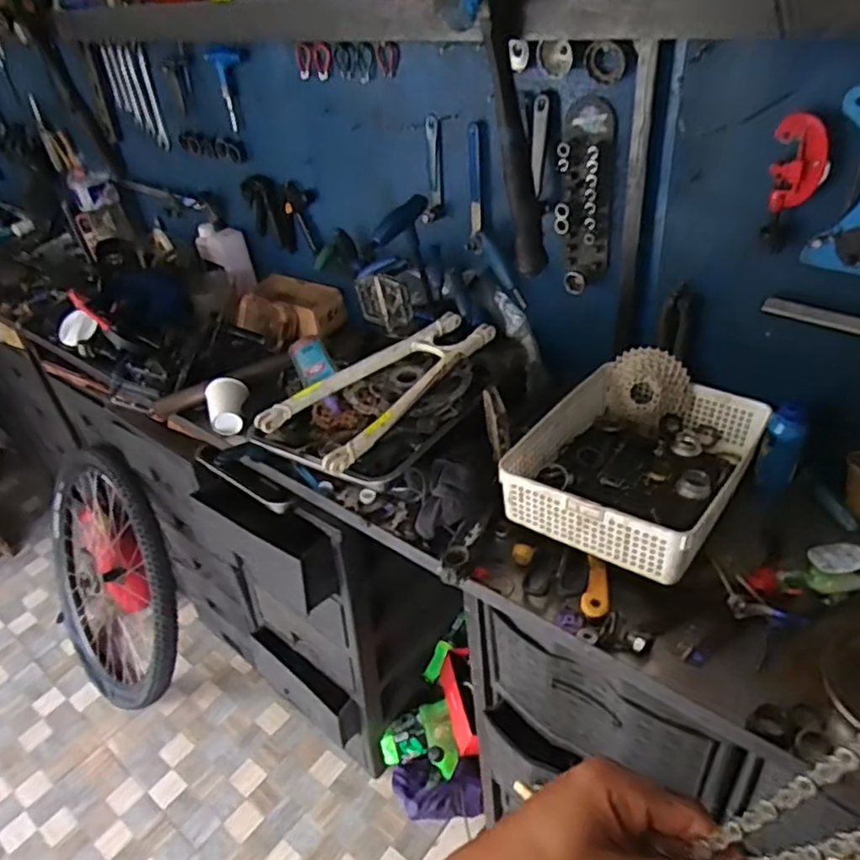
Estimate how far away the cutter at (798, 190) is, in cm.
75.1
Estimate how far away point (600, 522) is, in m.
0.850
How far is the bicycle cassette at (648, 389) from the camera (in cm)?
98.9
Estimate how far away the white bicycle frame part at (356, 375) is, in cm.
102.5
